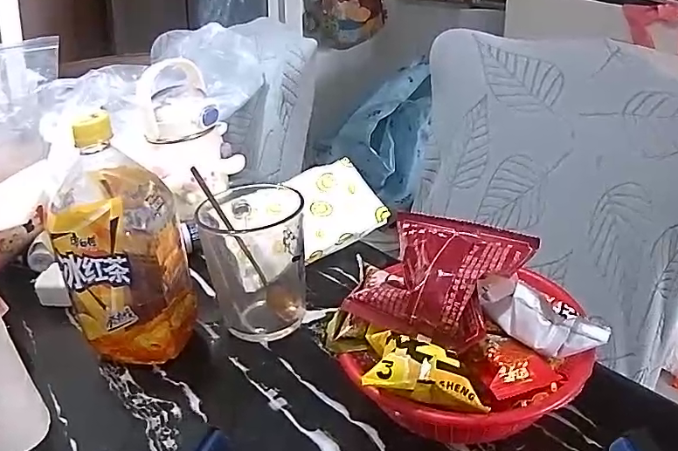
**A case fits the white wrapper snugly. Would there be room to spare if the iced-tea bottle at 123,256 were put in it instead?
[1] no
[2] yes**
[1] no

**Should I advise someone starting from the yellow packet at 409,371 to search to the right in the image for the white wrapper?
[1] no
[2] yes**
[2] yes

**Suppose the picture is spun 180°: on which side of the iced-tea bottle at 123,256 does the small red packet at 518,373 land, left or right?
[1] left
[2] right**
[1] left

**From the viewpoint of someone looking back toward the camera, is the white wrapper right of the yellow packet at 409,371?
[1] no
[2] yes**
[1] no

